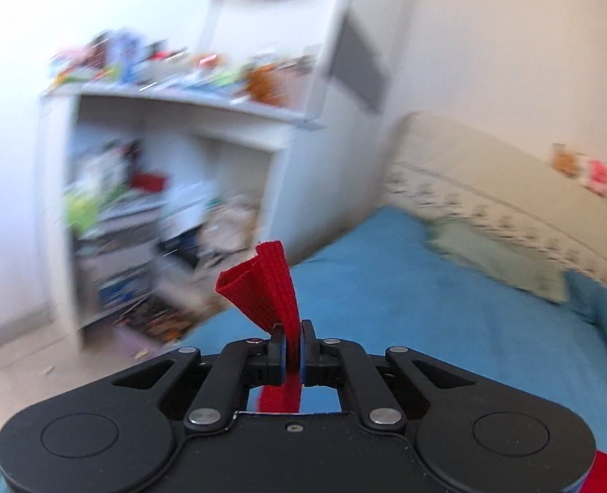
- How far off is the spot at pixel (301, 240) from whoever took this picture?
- Approximately 104.8 cm.
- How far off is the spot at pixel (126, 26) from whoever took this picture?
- Approximately 60.7 cm.
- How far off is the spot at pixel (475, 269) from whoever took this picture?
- Approximately 101.0 cm.
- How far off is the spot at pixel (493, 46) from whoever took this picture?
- Approximately 123.4 cm.
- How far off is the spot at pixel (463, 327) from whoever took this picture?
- Approximately 57.8 cm.
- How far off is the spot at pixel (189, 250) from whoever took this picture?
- Approximately 84.7 cm.
